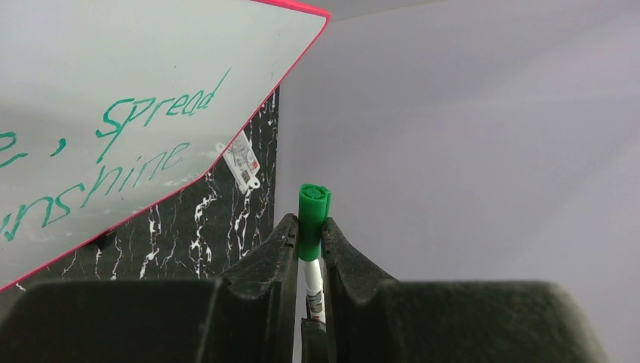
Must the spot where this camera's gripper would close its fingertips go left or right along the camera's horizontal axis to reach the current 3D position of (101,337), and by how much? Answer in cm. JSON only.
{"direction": "left", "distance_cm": 1.7}

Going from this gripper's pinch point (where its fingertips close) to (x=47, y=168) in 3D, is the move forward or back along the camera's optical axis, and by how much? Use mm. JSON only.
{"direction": "forward", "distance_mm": 33}

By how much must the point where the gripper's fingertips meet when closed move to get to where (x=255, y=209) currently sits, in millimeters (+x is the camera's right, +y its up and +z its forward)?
(-118, -32, 525)

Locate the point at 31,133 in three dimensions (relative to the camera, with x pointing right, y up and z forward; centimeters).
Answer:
(-13.4, 2.4, 15.2)

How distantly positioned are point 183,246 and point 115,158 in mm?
281

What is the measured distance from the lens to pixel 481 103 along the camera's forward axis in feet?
2.086

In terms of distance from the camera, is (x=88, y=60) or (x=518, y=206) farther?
(x=518, y=206)

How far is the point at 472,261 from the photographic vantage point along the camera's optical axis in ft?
1.980

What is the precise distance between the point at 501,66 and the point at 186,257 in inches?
26.37

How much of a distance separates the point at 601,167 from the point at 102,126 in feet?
2.324

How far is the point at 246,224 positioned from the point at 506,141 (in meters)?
0.521

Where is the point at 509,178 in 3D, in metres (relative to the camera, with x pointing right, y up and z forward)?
(0.363, 0.011, 0.599)

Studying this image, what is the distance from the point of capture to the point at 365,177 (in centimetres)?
70.3

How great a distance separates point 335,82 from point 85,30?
670 mm

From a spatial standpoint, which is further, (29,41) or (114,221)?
(114,221)

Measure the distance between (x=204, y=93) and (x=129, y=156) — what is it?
0.076 metres

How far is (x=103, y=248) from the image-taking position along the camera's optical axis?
37.0 cm

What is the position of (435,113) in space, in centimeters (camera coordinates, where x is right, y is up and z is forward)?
(25.0, 14.7, 66.7)

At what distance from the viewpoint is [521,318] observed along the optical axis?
30 mm

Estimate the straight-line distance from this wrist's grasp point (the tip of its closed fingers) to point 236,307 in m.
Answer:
0.114

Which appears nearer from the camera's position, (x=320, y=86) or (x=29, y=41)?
(x=29, y=41)

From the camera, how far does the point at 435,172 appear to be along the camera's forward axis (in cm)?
65.0

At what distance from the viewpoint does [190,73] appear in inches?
8.74

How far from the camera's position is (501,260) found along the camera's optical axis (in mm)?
586

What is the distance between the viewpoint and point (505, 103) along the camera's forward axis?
0.620 metres

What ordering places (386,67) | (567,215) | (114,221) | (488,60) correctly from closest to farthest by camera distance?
1. (114,221)
2. (567,215)
3. (488,60)
4. (386,67)

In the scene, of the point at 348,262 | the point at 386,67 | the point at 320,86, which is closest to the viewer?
the point at 348,262
